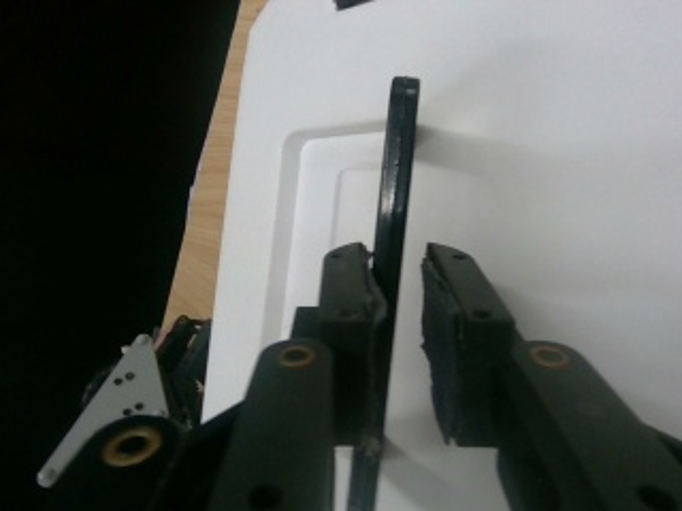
the depth at point (212, 271), in millimetres? Just the number. -> 447
Distance, point (212, 271) to point (150, 363), in millimetres? Just the number. -> 160
How far into the scene is point (118, 375), counting from the camera, in millimetres? Just the number. -> 291
From this vantage point, how far off is point (154, 356), in millimetres? Just the number. -> 299
depth of point (150, 363)
I need it in millimetres. Just the number. -> 296
Work out how far point (118, 375) is from point (154, 356). I need it in millimetres. Just the number. -> 23
